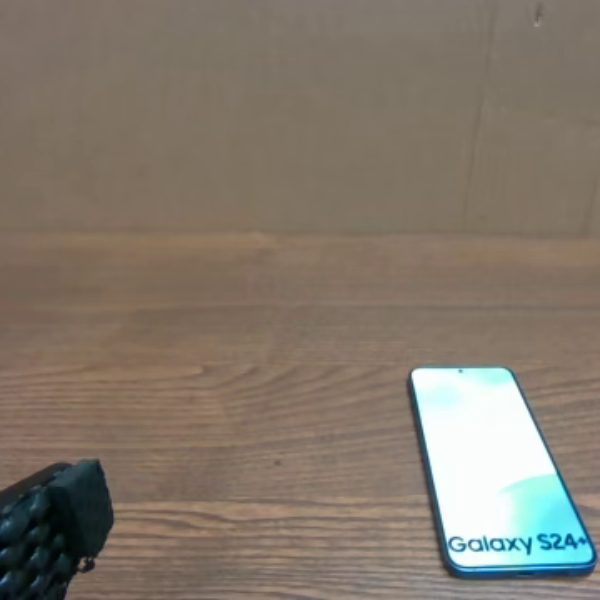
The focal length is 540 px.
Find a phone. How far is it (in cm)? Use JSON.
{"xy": [510, 527], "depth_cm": 27.9}
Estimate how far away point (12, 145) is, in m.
0.54
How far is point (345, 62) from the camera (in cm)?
52.4
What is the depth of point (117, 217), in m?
0.58
